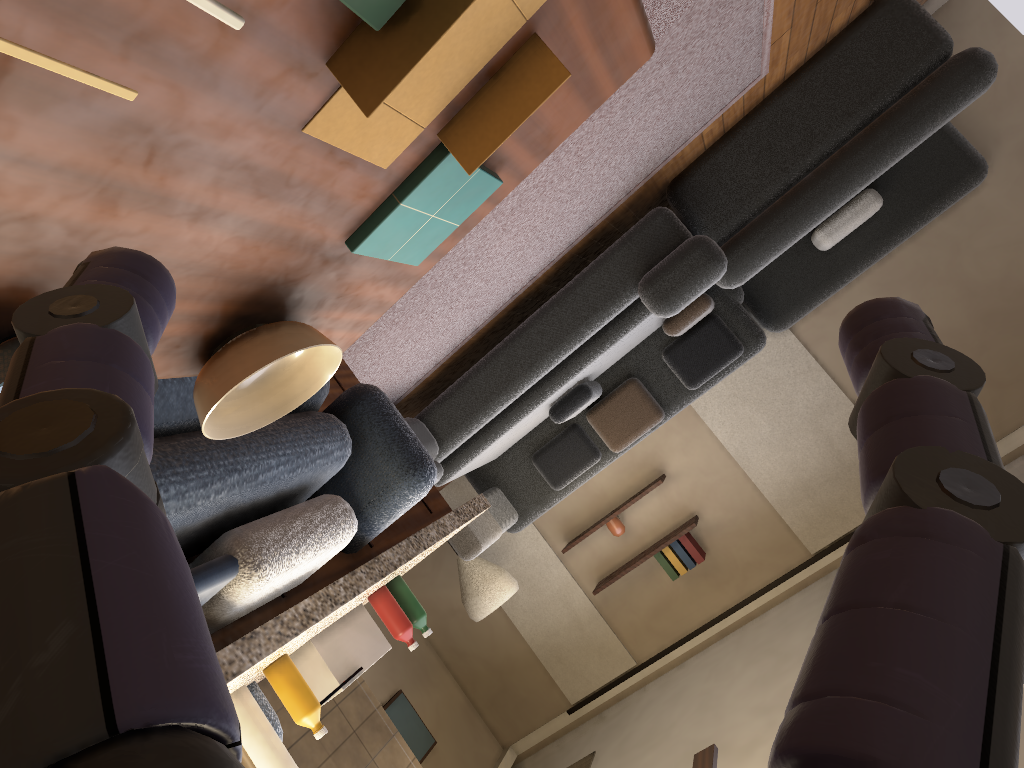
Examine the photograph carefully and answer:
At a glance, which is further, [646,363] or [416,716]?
[416,716]

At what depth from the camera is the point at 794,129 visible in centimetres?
387.7

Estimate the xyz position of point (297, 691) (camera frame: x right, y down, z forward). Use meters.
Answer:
(-0.533, 0.765, 1.690)

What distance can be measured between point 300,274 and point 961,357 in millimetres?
627

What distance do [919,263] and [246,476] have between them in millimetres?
4816

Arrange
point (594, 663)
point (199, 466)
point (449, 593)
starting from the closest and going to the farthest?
1. point (199, 466)
2. point (594, 663)
3. point (449, 593)

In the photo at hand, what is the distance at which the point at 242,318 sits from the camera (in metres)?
0.665

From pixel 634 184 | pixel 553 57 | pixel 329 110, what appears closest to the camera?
pixel 329 110

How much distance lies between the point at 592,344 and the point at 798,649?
92.41 inches

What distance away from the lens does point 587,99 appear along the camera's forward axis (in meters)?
0.748

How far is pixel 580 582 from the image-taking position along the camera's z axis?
5650 millimetres

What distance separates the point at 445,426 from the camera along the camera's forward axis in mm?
4144

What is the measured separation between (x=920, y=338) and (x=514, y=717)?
6507 millimetres

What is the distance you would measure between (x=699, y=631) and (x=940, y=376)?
5751 mm

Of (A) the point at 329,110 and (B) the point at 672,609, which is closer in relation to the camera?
(A) the point at 329,110

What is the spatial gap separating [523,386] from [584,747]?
309.2 cm

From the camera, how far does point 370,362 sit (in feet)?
10.953

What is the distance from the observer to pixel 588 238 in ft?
13.478

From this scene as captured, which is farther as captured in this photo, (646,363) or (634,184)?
(646,363)

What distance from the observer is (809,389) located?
495.2 cm

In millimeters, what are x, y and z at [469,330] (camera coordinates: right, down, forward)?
(-251, -316, 4015)

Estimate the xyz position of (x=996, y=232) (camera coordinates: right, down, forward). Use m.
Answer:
(3.226, -1.009, 4.527)

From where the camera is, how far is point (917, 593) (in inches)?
2.81
